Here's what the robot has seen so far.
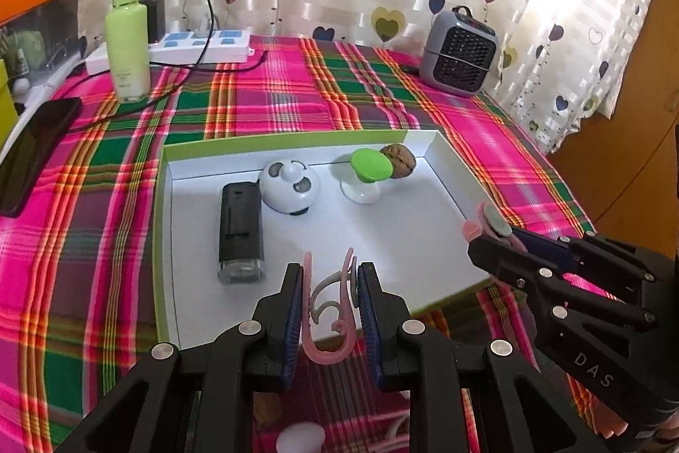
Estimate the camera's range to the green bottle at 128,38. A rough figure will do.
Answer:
Roughly 20 centimeters
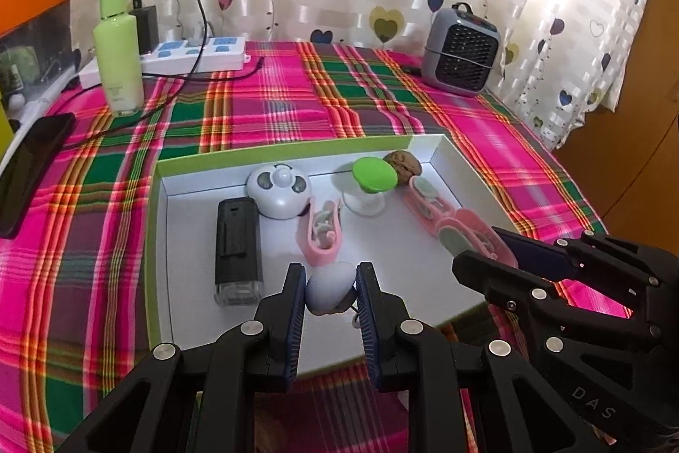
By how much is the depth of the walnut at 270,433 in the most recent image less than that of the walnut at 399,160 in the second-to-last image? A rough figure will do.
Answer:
14 centimeters
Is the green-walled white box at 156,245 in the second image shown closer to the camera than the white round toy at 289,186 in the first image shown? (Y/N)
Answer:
Y
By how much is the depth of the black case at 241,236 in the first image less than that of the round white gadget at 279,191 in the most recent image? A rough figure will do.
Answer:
3 centimeters
